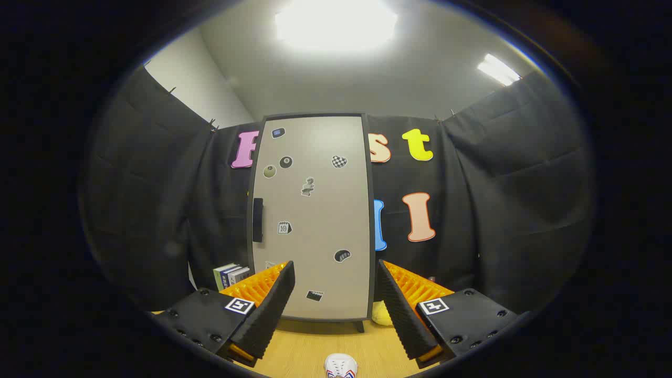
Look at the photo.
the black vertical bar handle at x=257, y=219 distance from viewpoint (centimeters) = 46.6
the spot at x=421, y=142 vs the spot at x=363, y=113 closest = spot at x=363, y=113
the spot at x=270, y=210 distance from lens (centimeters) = 48.4
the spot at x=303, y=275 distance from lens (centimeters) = 45.1
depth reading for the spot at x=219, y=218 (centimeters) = 84.2
